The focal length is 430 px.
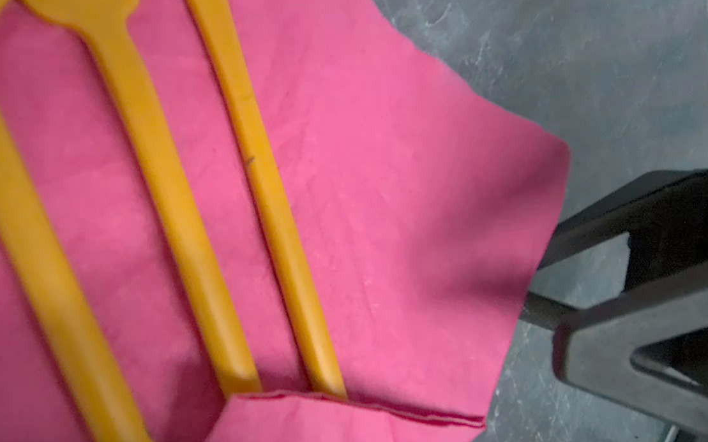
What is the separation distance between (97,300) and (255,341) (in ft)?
0.119

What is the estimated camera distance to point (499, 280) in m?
0.154

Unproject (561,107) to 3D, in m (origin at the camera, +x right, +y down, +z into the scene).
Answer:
(0.093, -0.048, 0.227)

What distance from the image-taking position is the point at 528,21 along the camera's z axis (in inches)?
8.19

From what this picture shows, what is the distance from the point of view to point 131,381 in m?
0.073

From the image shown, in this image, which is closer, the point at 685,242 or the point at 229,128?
the point at 229,128

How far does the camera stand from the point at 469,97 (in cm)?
15.8

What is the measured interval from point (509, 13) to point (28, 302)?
19.8 centimetres

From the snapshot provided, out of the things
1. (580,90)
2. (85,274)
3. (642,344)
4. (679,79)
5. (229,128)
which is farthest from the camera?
(679,79)

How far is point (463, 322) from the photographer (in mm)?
144

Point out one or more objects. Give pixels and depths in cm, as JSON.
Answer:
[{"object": "slim orange-yellow plastic utensils", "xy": [162, 169], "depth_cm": 7.8}, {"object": "thin hot-pink paper napkin", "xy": [380, 190], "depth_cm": 12.6}]

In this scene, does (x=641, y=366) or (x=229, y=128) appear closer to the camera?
(x=229, y=128)

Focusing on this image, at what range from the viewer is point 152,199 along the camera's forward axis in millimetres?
79

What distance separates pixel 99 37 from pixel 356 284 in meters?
0.079

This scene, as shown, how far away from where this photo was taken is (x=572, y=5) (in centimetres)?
24.3

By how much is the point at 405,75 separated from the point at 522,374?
124 millimetres

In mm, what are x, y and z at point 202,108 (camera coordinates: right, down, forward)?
(-33, -23, 89)

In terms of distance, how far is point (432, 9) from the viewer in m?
0.159
